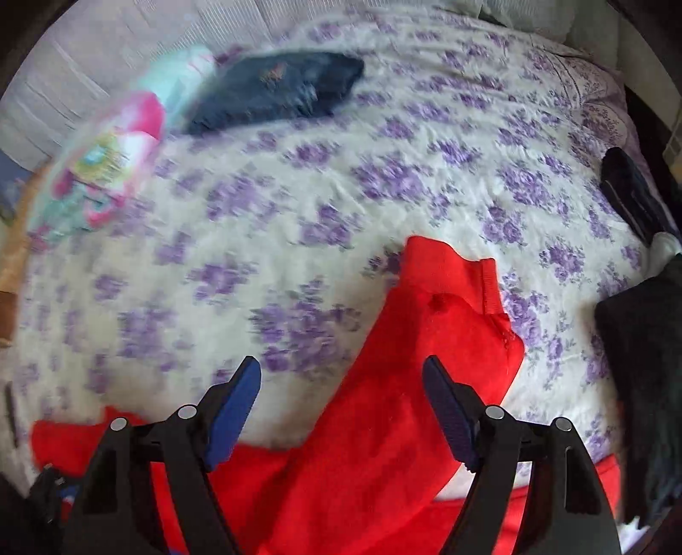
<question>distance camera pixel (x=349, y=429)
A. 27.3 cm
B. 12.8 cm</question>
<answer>B. 12.8 cm</answer>
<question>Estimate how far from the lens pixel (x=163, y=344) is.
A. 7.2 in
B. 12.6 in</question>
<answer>A. 7.2 in</answer>
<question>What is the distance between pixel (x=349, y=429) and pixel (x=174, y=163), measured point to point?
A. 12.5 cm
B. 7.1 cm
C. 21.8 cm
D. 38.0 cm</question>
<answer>D. 38.0 cm</answer>
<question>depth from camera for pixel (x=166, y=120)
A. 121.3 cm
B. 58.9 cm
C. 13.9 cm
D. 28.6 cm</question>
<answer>D. 28.6 cm</answer>
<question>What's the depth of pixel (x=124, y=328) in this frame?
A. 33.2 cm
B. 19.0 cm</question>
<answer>B. 19.0 cm</answer>
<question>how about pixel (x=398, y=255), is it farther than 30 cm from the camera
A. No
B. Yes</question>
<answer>A. No</answer>
